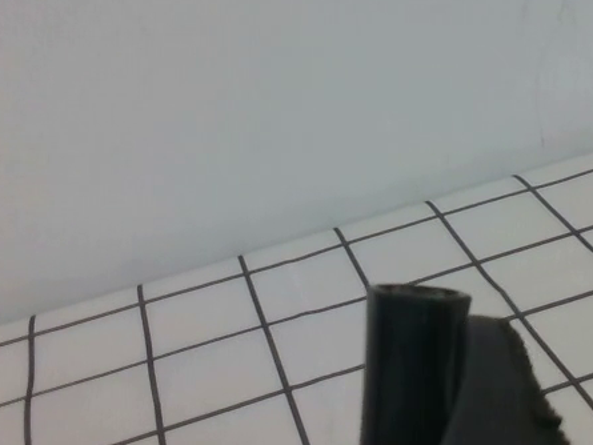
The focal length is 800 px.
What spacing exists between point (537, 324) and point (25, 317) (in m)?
0.237

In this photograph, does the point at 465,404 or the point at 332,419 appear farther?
the point at 332,419

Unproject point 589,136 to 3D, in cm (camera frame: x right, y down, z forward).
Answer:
(15.4, -4.5, 41.9)

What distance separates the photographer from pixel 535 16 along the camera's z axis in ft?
1.224

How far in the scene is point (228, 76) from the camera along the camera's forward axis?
13.89 inches

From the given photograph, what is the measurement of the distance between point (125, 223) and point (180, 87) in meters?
0.072

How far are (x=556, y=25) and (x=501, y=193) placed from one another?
0.087m

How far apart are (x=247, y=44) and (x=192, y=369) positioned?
5.50 inches

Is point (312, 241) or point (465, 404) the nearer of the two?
point (465, 404)

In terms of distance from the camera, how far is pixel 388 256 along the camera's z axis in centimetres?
38.3

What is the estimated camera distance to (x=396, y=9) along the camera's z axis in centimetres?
35.4

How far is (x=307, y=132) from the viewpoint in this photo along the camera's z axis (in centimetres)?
37.7

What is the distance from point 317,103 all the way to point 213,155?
53 millimetres

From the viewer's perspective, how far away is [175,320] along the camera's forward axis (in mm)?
372

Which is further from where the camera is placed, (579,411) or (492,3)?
(492,3)

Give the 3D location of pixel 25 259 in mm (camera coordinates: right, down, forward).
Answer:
(-123, 17, 377)

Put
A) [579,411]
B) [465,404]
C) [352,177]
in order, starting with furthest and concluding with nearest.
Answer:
[352,177]
[579,411]
[465,404]

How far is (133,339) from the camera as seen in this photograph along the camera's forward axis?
1.202ft

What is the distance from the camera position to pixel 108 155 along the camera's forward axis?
35.9 centimetres

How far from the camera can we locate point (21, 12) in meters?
0.319

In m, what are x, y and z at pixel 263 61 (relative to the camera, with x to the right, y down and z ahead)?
(-0.015, -0.070, 0.353)

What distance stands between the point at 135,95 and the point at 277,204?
89mm

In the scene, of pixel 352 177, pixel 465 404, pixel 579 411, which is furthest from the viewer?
pixel 352 177
